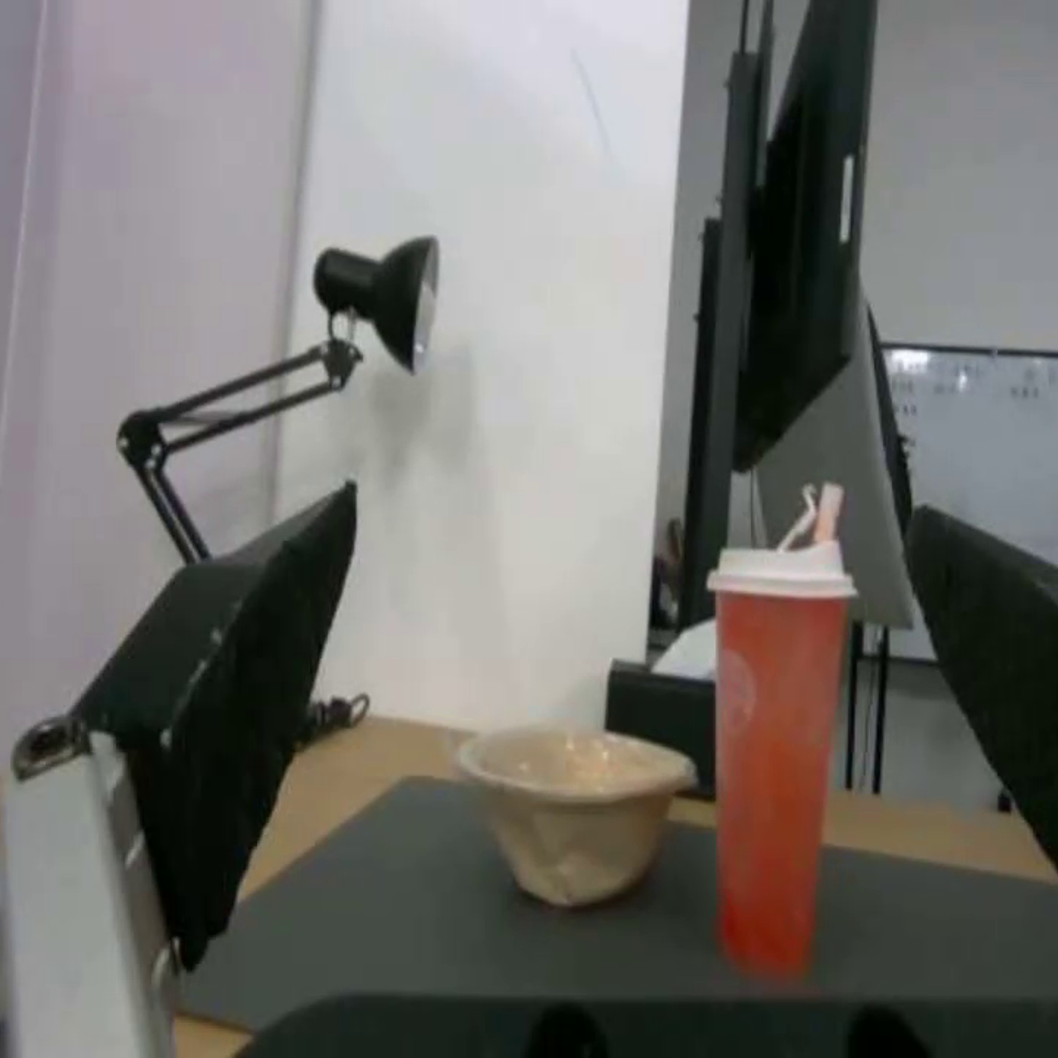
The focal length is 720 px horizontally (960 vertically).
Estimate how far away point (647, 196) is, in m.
0.979
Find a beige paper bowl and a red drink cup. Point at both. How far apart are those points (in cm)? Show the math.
Beige paper bowl: at (578, 808), depth ≈ 45.2 cm
Red drink cup: at (776, 756), depth ≈ 42.3 cm
Difference across the image ≈ 12.1 cm
Depth difference = 45.2 - 42.3 = 2.9 cm
Straight-line distance = √(difference across the image² + depth difference²) = √(12.1² + 2.9²) = 12.4 cm
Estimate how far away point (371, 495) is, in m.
1.000
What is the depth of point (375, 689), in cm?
98.0
